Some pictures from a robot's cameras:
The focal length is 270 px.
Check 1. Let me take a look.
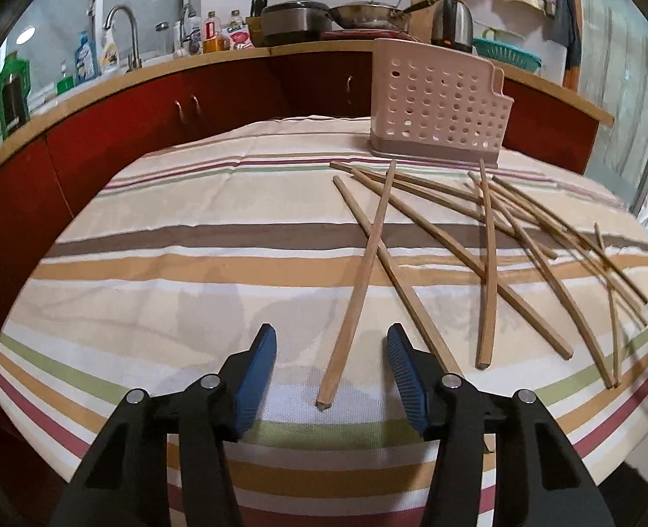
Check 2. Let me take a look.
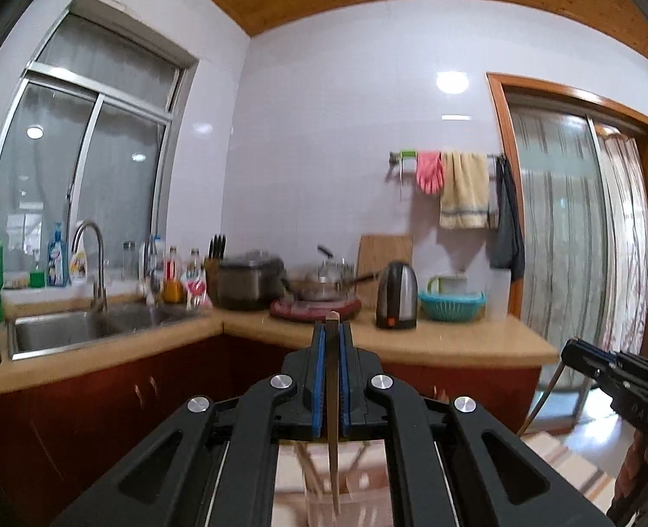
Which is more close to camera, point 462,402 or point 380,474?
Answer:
point 462,402
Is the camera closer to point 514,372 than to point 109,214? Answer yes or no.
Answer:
yes
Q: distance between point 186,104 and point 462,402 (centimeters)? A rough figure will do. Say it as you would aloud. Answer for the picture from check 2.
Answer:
one hundred eighty centimetres
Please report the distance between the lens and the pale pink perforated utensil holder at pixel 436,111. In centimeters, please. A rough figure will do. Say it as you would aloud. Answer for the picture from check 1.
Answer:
twenty-five centimetres
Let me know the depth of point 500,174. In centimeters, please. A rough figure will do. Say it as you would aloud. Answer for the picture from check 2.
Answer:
ninety-eight centimetres
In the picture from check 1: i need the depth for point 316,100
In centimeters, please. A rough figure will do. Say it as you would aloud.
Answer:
seventy-nine centimetres
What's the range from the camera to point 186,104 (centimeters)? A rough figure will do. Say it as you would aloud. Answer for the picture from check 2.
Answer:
one hundred twenty-five centimetres
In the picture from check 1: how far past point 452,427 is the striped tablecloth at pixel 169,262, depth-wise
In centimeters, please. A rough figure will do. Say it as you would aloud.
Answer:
twelve centimetres
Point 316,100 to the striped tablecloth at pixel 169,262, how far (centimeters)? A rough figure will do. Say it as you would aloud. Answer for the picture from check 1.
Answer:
eighty-four centimetres
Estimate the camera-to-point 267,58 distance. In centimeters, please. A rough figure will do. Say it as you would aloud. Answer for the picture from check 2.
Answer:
one hundred fifty-six centimetres
